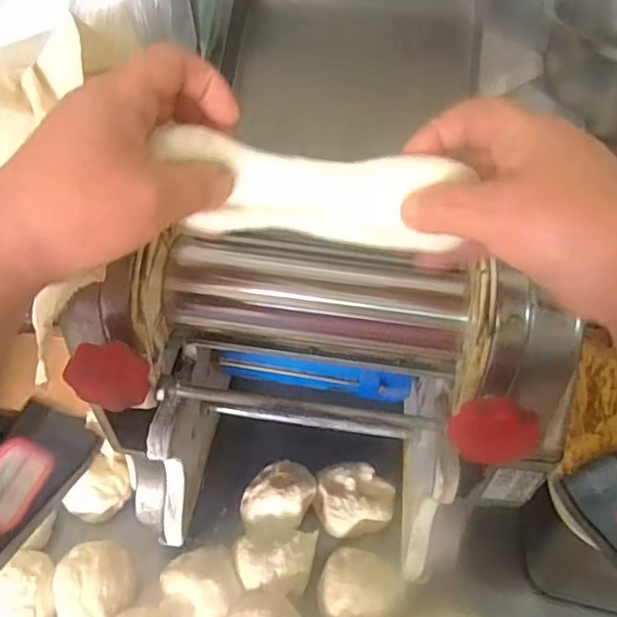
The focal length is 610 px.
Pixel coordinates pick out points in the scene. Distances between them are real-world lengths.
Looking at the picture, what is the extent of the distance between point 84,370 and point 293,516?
1.039ft

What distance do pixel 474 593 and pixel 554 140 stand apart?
1.589ft

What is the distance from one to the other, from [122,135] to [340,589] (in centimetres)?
43.8

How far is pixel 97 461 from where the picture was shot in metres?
0.587

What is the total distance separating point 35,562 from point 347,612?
0.887ft

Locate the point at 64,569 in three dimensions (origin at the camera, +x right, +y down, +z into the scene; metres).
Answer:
(-0.209, 0.223, 0.522)

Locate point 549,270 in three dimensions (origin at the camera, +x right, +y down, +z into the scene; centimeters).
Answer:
(9.1, -1.4, 22.9)

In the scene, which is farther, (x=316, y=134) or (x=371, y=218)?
(x=316, y=134)

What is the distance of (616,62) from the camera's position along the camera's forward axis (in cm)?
52.9

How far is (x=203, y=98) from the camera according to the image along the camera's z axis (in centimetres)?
28.0

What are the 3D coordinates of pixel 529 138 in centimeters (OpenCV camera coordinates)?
(9.0, -6.9, 24.8)

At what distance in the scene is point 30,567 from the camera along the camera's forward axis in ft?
1.700

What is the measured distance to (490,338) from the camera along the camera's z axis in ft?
1.044

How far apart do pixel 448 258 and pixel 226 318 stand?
0.161m

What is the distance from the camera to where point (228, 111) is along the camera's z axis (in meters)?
0.287

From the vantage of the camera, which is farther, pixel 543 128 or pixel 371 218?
pixel 371 218

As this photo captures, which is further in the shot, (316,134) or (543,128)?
(316,134)

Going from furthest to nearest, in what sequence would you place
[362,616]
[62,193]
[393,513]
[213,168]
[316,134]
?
1. [393,513]
2. [362,616]
3. [316,134]
4. [213,168]
5. [62,193]

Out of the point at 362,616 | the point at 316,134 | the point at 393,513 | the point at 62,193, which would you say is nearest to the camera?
the point at 62,193

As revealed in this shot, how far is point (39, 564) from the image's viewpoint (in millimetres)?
524

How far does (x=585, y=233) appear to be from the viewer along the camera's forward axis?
0.219 metres

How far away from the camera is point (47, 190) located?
22.5cm

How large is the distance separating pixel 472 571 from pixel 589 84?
47.9 centimetres
